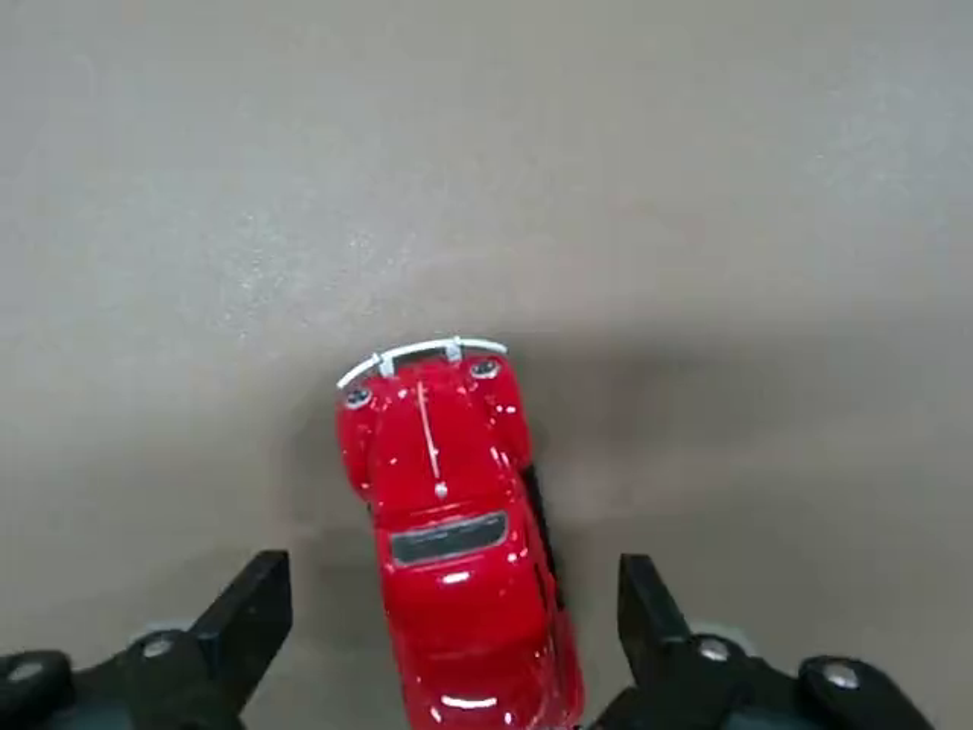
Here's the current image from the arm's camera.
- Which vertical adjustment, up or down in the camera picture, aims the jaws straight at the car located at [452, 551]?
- up
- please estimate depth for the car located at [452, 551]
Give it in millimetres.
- 125 millimeters
